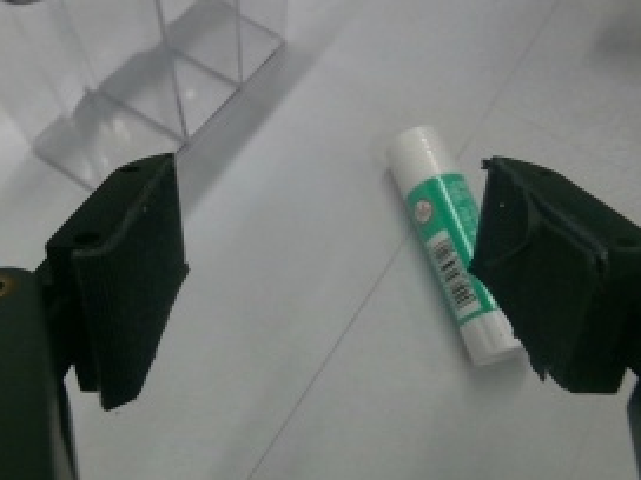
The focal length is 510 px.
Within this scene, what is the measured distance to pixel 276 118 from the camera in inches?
9.57

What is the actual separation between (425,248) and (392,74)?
10.6cm

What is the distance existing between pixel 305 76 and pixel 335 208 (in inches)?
3.08

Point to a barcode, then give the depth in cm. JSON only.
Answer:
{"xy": [451, 269], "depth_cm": 19.2}

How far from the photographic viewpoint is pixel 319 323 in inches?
7.80

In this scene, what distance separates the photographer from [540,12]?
29.6cm

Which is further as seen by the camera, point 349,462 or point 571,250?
point 349,462

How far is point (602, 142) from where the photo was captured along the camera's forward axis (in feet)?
0.83

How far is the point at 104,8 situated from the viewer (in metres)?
0.15

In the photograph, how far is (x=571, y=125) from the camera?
0.844 feet

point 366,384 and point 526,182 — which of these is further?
point 366,384

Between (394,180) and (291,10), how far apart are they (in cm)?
12.0

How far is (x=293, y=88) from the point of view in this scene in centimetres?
25.3

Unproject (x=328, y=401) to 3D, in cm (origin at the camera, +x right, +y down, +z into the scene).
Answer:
(0.3, 5.8, 18.5)

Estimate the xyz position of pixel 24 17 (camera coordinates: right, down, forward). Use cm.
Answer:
(-7.8, -5.8, 13.0)

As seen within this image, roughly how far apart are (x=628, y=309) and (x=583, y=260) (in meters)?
0.01

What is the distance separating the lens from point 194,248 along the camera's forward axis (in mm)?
208
